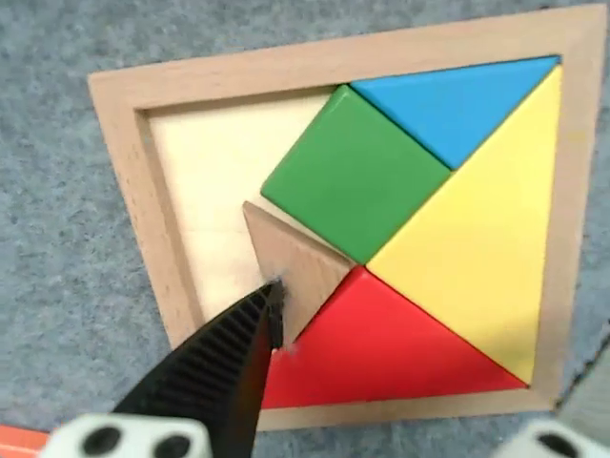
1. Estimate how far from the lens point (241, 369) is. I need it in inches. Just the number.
3.7
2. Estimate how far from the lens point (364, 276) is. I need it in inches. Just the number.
4.8
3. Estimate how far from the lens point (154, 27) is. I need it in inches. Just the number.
4.2
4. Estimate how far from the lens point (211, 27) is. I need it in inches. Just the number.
4.2
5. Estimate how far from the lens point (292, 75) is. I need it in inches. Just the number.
4.0
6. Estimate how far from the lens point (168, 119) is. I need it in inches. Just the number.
4.4
